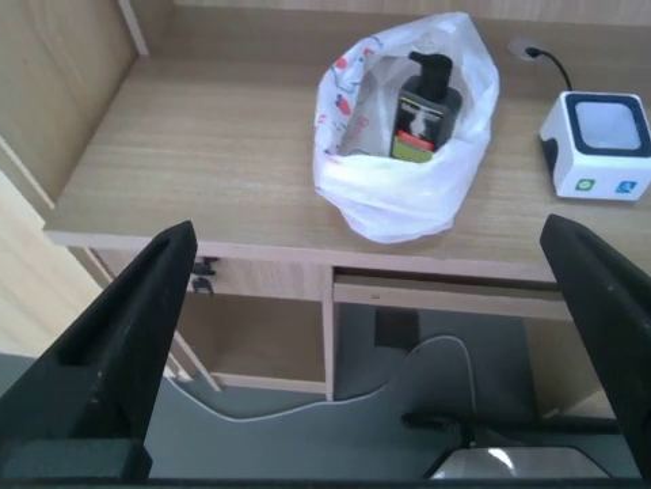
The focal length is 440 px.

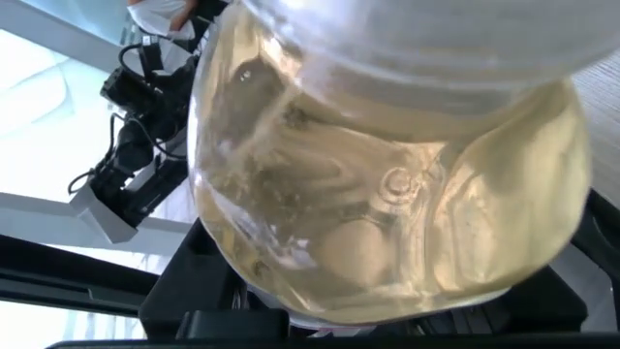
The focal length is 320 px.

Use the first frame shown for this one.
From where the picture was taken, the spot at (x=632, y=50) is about 68.6 cm away.
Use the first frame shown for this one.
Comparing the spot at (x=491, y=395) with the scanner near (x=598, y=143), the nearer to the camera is the scanner near (x=598, y=143).
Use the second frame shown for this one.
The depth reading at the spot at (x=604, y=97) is 39.1 cm.
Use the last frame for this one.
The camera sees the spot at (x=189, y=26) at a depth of 182.9 cm.
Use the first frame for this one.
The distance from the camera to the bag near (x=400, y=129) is 50.8 cm.
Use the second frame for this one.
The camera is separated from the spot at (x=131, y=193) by 54.0 cm.
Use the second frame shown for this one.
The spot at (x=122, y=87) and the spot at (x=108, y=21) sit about 171.6 cm from each other.
